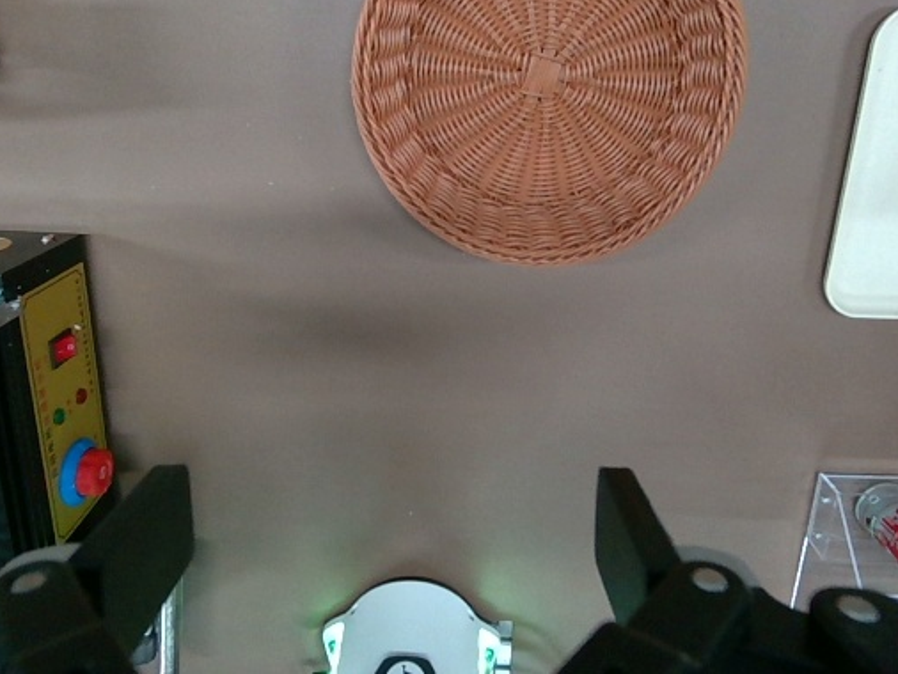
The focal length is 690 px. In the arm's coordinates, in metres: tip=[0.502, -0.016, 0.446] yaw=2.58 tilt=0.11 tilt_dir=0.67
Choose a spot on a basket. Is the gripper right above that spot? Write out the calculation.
Basket: pixel (549, 71)
Spot straight below the gripper: (450, 185)
Error right in the image ~ 0.080 m
Error up in the image ~ 0.091 m
Image right, in the arm's axes = (cos(yaw), sin(yaw)) = (cos(2.58), sin(2.58)) = (-0.846, 0.533)
Image up, in the arm's axes = (-sin(yaw), cos(yaw)) = (-0.533, -0.846)
Move = error right * image right + error up * image up = 0.080 * (-0.846, 0.533) + 0.091 * (-0.533, -0.846) = (-0.116, -0.034) m
Goal = tip + move = (0.502, -0.016) + (-0.116, -0.034) = (0.386, -0.050) m
Distance to move = sqrt((-0.116)**2 + (-0.034)**2) = 0.121 m
Lined up (within 0.02 m)? 0.121 >= 0.02, so no
